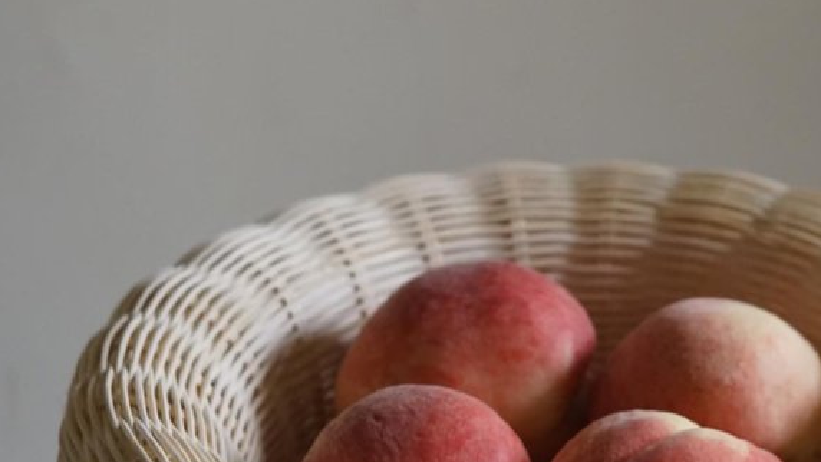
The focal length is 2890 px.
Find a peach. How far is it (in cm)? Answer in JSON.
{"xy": [480, 345], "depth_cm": 95.5}
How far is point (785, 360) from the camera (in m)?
0.948
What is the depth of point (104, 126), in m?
1.220
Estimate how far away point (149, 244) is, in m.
1.256
